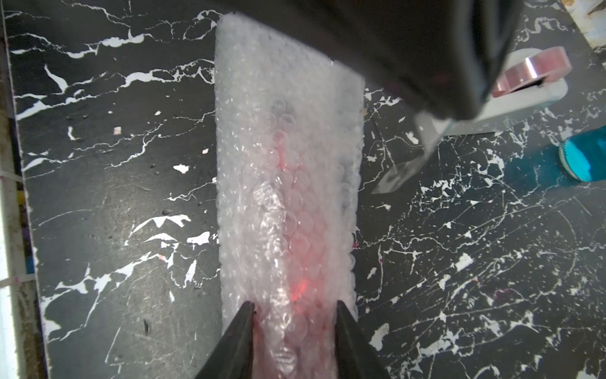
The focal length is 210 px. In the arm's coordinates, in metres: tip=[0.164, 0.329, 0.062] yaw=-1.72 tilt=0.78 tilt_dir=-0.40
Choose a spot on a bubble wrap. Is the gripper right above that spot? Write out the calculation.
Bubble wrap: at (278, 274)
Spot straight below the gripper: (296, 312)
Error right in the picture ≈ -0.009 m
Error up in the picture ≈ 0.016 m
Picture right, in the arm's axes = (cos(yaw), sin(yaw)) = (cos(-1.72), sin(-1.72)) = (-0.149, -0.989)
Picture up, in the arm's axes = (-sin(yaw), cos(yaw)) = (0.989, -0.149)
Move = error right × picture right + error up × picture up = -0.009 × (-0.149, -0.989) + 0.016 × (0.989, -0.149) = (0.017, 0.007) m
New position = tip + move = (0.164, 0.329) + (0.017, 0.007) = (0.181, 0.336) m
Distance to move = √(0.017² + 0.007²) = 0.018 m
Lined up (within 0.02 m)? 0.018 < 0.02, so yes
